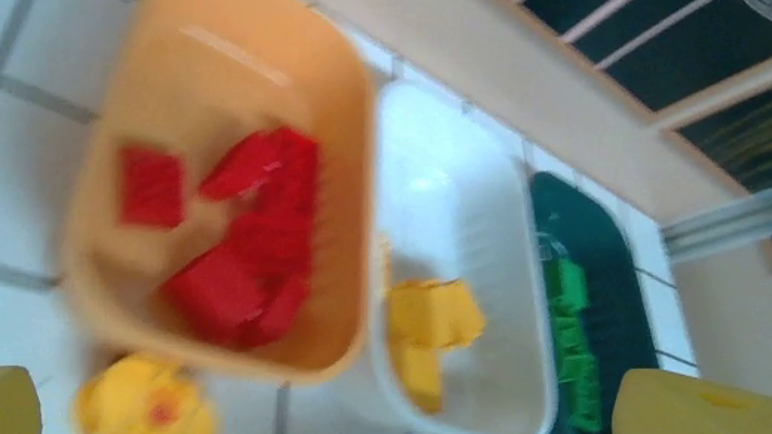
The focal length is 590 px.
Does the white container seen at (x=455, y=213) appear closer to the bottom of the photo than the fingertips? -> No.
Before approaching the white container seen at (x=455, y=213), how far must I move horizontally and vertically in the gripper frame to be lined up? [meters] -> Right 0.113 meters / down 0.173 meters.
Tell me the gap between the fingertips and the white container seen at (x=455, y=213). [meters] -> 0.424 meters.
